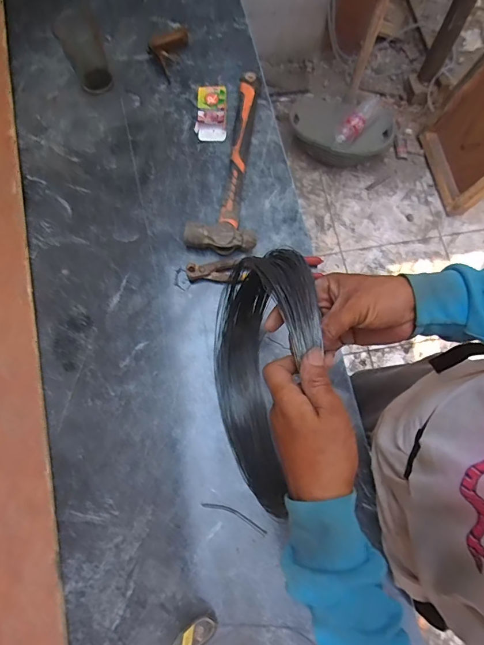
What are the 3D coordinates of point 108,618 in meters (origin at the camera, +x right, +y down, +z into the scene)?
(-0.178, 0.392, 0.531)

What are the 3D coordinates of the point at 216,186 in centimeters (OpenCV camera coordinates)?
(-4.5, -24.2, 71.3)

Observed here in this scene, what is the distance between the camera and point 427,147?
1593 millimetres

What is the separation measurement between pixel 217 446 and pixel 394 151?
1.475 m

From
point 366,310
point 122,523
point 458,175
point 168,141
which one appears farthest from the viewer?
point 458,175

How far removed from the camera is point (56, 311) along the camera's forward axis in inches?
25.76

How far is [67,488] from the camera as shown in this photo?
57.6cm

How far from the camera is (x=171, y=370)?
62.5 centimetres

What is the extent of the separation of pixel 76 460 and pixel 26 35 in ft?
2.740

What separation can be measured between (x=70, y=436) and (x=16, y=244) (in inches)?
13.06

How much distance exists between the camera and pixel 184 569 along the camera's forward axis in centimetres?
54.6

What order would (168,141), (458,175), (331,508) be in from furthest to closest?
(458,175), (168,141), (331,508)

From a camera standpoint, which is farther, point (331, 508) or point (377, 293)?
point (377, 293)

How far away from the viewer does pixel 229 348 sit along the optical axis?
0.593 meters

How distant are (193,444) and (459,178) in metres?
1.473

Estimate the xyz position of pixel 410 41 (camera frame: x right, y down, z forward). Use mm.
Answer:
(733, -1224, 1743)

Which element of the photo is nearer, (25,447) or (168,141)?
(25,447)

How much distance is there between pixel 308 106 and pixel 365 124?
239 mm

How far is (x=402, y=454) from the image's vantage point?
458 mm

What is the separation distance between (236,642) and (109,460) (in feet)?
0.959

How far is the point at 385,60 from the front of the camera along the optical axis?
1731 millimetres

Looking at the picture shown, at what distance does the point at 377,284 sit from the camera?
366mm

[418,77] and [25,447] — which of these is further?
[418,77]
